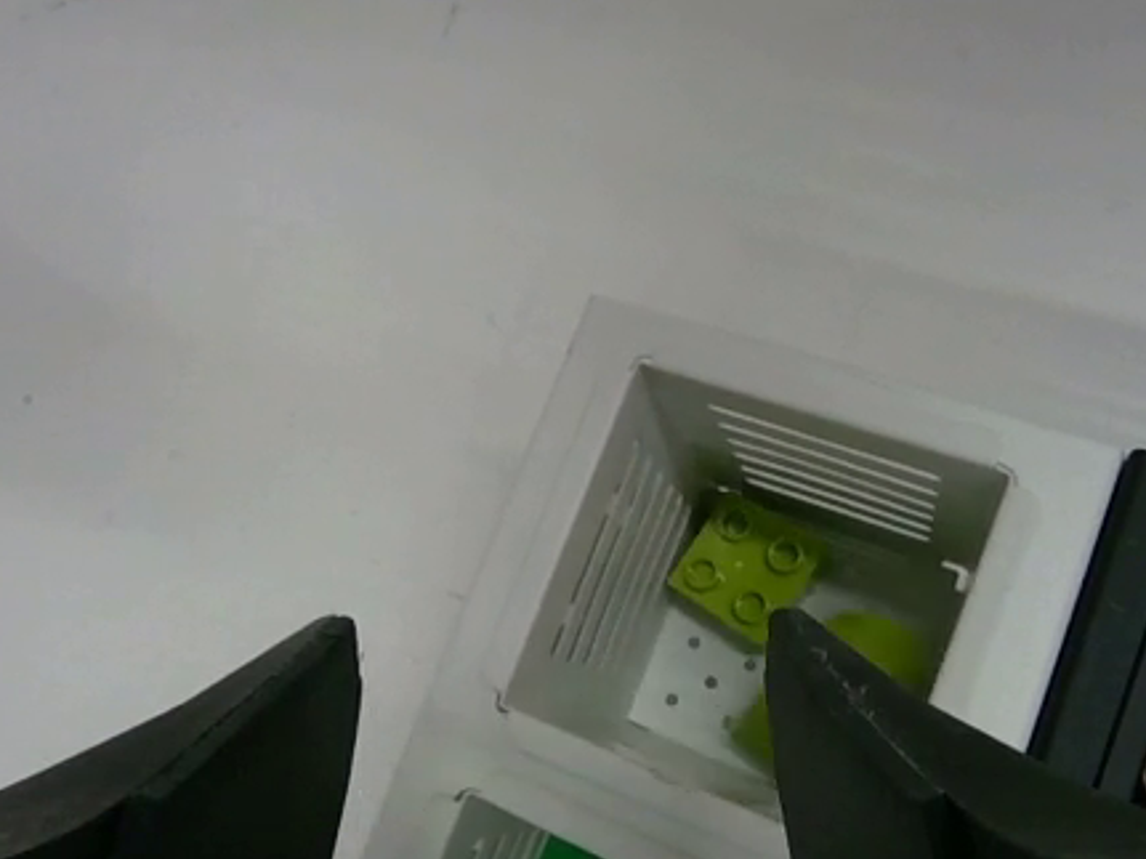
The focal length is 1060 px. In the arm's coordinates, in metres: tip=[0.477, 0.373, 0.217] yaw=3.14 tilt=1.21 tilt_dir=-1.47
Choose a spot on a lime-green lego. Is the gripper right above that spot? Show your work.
Lime-green lego: at (748, 565)
Where the gripper would land: (730, 739)
Error right in the image ~ 0.011 m
Error up in the image ~ 0.043 m
Image right, in the arm's axes = (cos(yaw), sin(yaw)) = (cos(3.14), sin(3.14)) = (-1.000, 0.002)
Image up, in the arm's axes = (-sin(yaw), cos(yaw)) = (-0.002, -1.000)
Move = error right * image right + error up * image up = 0.011 * (-1.000, 0.002) + 0.043 * (-0.002, -1.000) = (-0.011, -0.043) m
Target = tip + move = (0.477, 0.373) + (-0.011, -0.043) = (0.466, 0.330) m
Length of the move = sqrt((-0.011)**2 + (-0.043)**2) = 0.044 m
Lined up (within 0.02 m)? 0.044 >= 0.02, so no
